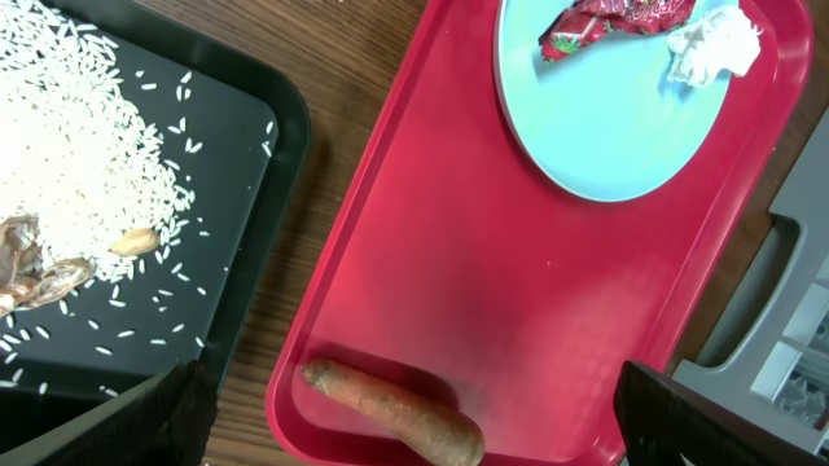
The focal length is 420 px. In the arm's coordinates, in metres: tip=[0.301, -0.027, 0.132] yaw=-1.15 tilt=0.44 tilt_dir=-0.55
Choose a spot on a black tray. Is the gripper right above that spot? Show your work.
Black tray: pixel (242, 185)
Spot straight below the gripper: (321, 250)
Offset right in the picture ≈ -0.035 m
Offset up in the picture ≈ 0.032 m
Picture right, in the arm's axes = (cos(yaw), sin(yaw)) = (cos(-1.15), sin(-1.15)) = (0.408, -0.913)
Picture up, in the arm's axes = (-sin(yaw), cos(yaw)) = (0.913, 0.408)
Move = offset right · picture right + offset up · picture up = -0.035 · (0.408, -0.913) + 0.032 · (0.913, 0.408) = (0.015, 0.045) m
Target = tip + move = (0.301, -0.027) + (0.015, 0.045) = (0.316, 0.018) m
Distance to move = √(0.015² + 0.045²) = 0.047 m
Lined up (within 0.02 m)? 0.047 ≥ 0.02, so no
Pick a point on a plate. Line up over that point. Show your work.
Plate: pixel (612, 124)
Spot straight below the gripper: (321, 250)
Offset right in the picture ≈ 0.194 m
Offset up in the picture ≈ 0.067 m
Picture right, in the arm's axes = (cos(yaw), sin(yaw)) = (cos(-1.15), sin(-1.15)) = (0.408, -0.913)
Picture up, in the arm's axes = (-sin(yaw), cos(yaw)) = (0.913, 0.408)
Move = offset right · picture right + offset up · picture up = 0.194 · (0.408, -0.913) + 0.067 · (0.913, 0.408) = (0.140, -0.150) m
Target = tip + move = (0.301, -0.027) + (0.140, -0.150) = (0.441, -0.177) m
Distance to move = √(0.140² + (-0.150)²) = 0.205 m
Lined up to begin with (within 0.02 m)? 0.205 ≥ 0.02, so no
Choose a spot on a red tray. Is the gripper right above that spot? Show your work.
Red tray: pixel (496, 285)
Spot straight below the gripper: (321, 250)
Offset right in the picture ≈ 0.115 m
Offset up in the picture ≈ -0.037 m
Picture right, in the arm's axes = (cos(yaw), sin(yaw)) = (cos(-1.15), sin(-1.15)) = (0.408, -0.913)
Picture up, in the arm's axes = (-sin(yaw), cos(yaw)) = (0.913, 0.408)
Move = offset right · picture right + offset up · picture up = 0.115 · (0.408, -0.913) + (-0.037) · (0.913, 0.408) = (0.013, -0.120) m
Target = tip + move = (0.301, -0.027) + (0.013, -0.120) = (0.314, -0.147) m
Distance to move = √(0.013² + (-0.120)²) = 0.121 m
Lined up (within 0.02 m)? 0.121 ≥ 0.02, so no
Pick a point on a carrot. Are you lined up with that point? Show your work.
Carrot: pixel (438, 432)
Spot straight below the gripper: (321, 250)
Offset right in the picture ≈ 0.061 m
Offset up in the picture ≈ -0.113 m
Picture right, in the arm's axes = (cos(yaw), sin(yaw)) = (cos(-1.15), sin(-1.15)) = (0.408, -0.913)
Picture up, in the arm's axes = (-sin(yaw), cos(yaw)) = (0.913, 0.408)
Move = offset right · picture right + offset up · picture up = 0.061 · (0.408, -0.913) + (-0.113) · (0.913, 0.408) = (-0.078, -0.102) m
Target = tip + move = (0.301, -0.027) + (-0.078, -0.102) = (0.223, -0.129) m
Distance to move = √((-0.078)² + (-0.102)²) = 0.128 m
Lined up (within 0.02 m)? 0.128 ≥ 0.02, so no
